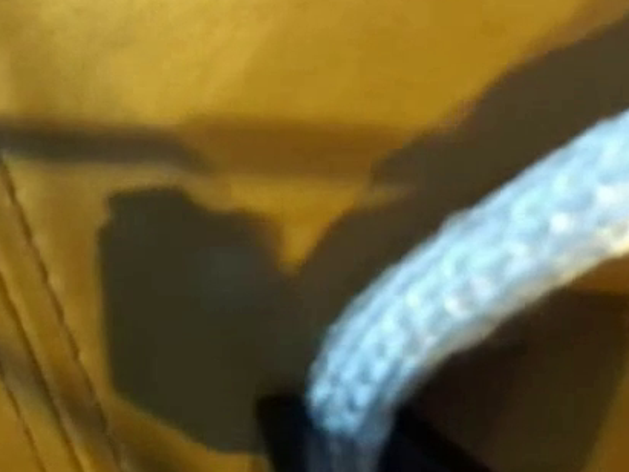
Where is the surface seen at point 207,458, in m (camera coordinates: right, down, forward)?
(-0.016, 0.034, 0.168)

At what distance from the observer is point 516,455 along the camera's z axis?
0.579 feet

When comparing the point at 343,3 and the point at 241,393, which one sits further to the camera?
the point at 241,393

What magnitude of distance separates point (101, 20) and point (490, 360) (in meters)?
0.075

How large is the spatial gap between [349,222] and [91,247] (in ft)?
0.116

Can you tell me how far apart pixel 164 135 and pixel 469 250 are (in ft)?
0.137

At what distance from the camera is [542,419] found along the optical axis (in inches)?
6.84

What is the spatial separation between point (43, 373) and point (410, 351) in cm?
5.2

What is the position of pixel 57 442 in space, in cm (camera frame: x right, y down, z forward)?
(-3.8, 3.1, 16.3)

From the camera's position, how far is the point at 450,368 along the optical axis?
169 millimetres

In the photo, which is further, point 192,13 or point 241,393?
point 241,393

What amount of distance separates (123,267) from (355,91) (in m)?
0.039

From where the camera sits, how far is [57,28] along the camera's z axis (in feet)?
0.451

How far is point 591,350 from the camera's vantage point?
17.0cm

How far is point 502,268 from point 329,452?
0.035m

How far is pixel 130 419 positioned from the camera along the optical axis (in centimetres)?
16.4

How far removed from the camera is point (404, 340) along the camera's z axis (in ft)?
0.502

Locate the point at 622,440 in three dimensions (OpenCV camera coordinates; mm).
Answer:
(46, 31, 176)

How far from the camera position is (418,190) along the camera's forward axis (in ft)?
0.506

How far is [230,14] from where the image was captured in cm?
13.9
